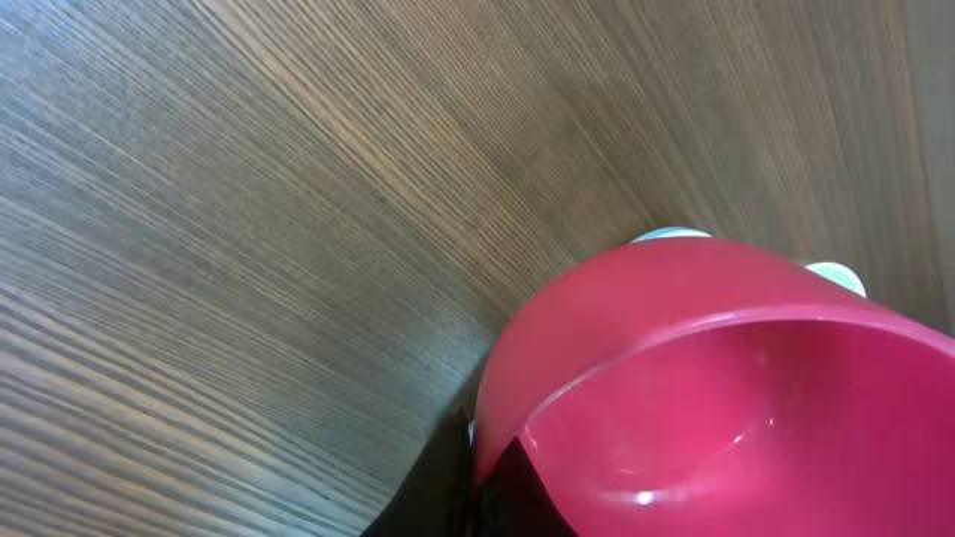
How far is the pink scoop in front of your fingers, counting only the direction they point (centimetres)? approximately 2.4 centimetres
From the jaws, how far left or right is the pink scoop (centimetres)? right 6.2 centimetres
